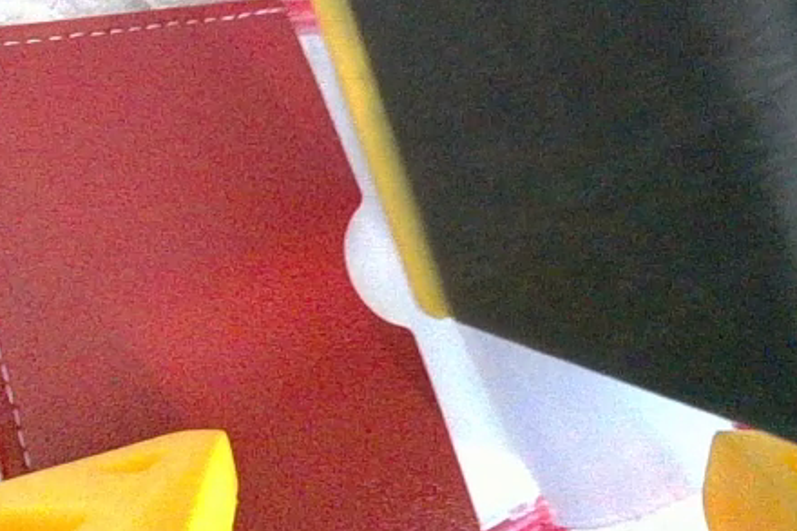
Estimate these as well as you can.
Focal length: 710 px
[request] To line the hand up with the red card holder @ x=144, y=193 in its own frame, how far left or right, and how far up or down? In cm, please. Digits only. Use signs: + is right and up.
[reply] (-5.3, 2.3)
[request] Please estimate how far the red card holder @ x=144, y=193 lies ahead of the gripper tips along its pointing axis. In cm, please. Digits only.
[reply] 3.6
